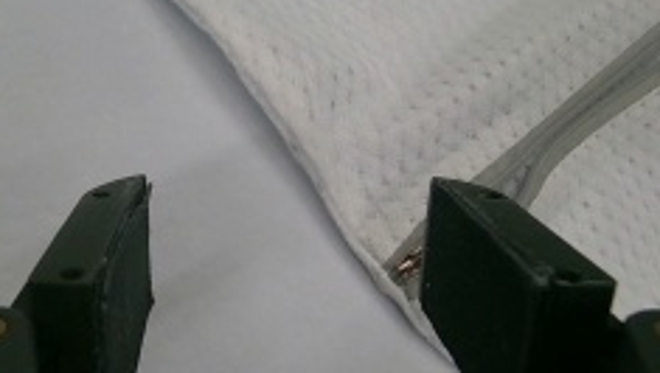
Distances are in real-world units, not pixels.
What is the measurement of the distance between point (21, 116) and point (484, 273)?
0.115 meters

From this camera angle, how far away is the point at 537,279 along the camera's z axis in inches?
3.08

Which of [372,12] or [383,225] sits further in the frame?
[372,12]

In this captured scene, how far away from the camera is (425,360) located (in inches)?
6.23

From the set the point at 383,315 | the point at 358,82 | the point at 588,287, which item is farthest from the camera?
the point at 358,82

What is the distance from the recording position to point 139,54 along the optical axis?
161mm

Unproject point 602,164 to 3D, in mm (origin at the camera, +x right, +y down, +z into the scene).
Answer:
(83, -7, 207)

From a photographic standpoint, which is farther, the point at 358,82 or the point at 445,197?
the point at 358,82

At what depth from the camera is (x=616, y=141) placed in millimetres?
212

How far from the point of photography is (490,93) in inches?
7.67

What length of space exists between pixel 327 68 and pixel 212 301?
74 mm

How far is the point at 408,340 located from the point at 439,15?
0.106 m

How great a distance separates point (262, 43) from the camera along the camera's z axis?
0.169 meters

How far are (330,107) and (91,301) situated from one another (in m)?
0.112

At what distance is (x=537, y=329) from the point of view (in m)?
0.078

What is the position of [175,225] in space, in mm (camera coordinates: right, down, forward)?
(-39, 10, 148)

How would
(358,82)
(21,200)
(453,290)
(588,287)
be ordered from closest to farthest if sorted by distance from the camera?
(588,287), (453,290), (21,200), (358,82)

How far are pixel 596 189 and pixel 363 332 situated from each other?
0.306 feet

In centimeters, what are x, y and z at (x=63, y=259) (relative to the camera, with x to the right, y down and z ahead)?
(-3.4, 0.9, 7.4)

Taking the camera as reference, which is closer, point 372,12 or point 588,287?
point 588,287

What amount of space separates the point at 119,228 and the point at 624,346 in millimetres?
65

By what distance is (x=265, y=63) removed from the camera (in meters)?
0.166

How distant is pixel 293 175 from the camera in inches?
6.50
